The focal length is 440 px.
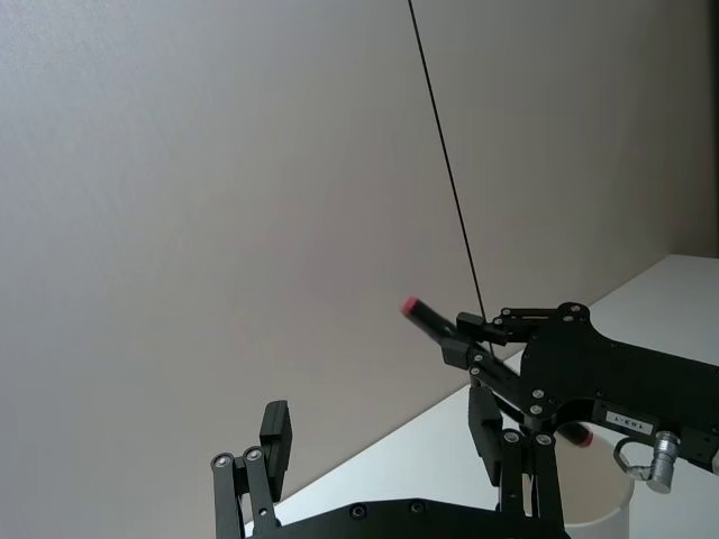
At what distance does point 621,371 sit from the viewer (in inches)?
8.83

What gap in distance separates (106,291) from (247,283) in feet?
0.413

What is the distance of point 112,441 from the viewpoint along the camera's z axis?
40.5 cm

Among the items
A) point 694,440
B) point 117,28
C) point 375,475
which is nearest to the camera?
point 694,440

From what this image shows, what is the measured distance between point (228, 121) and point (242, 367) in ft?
0.805

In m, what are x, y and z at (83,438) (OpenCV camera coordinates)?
(-0.249, 0.157, 0.393)

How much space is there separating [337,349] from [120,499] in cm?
25.3

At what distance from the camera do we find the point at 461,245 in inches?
22.45

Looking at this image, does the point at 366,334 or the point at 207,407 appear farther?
the point at 366,334

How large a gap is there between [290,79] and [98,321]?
29.2 cm

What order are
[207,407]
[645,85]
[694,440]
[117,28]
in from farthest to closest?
1. [645,85]
2. [207,407]
3. [117,28]
4. [694,440]

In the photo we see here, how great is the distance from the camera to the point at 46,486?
0.382 metres

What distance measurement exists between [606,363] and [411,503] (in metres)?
0.154

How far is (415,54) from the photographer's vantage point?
50.6cm

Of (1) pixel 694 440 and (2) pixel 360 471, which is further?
(2) pixel 360 471

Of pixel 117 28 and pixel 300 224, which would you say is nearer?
pixel 117 28

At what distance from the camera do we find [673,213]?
773 millimetres

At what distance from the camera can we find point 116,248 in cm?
38.9

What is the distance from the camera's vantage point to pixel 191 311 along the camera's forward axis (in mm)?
426

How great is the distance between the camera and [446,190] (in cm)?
54.9

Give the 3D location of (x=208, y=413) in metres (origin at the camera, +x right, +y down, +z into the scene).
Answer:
(-0.154, 0.152, 0.445)

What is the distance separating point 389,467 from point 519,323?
299 mm

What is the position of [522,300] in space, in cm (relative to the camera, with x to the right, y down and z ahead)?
(23.2, 5.4, 63.3)
